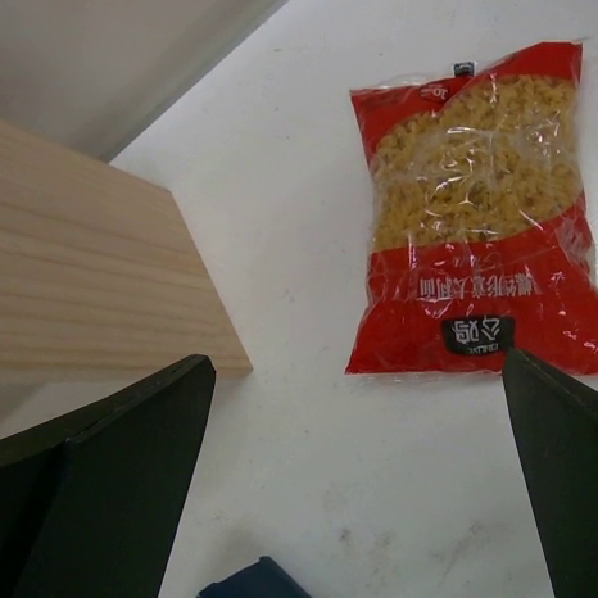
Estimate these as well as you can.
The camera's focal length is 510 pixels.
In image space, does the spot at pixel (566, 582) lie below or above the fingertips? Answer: below
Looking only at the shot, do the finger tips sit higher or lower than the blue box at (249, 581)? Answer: higher
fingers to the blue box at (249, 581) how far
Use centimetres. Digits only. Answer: 28.2
